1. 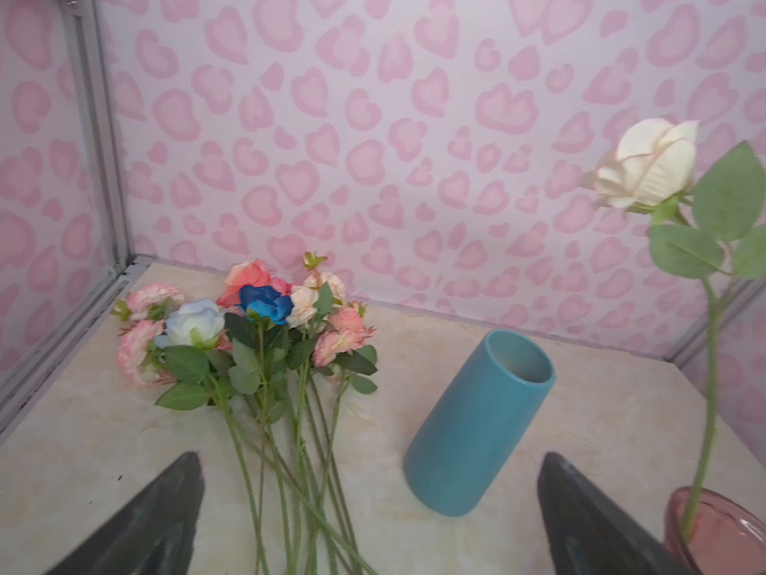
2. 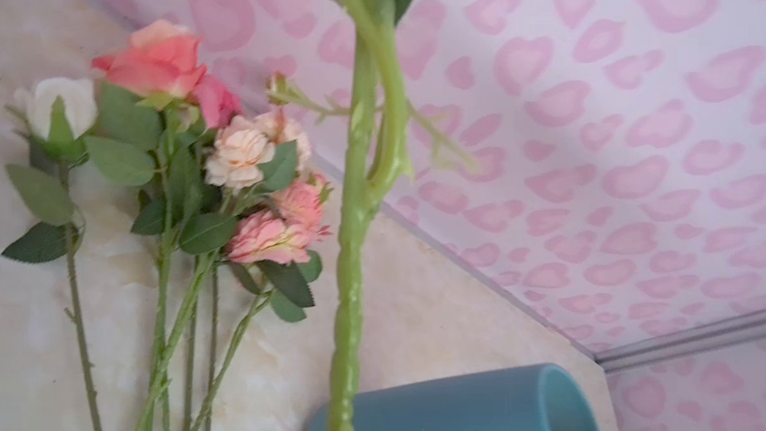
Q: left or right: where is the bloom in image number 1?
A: right
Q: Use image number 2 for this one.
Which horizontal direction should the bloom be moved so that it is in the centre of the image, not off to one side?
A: right
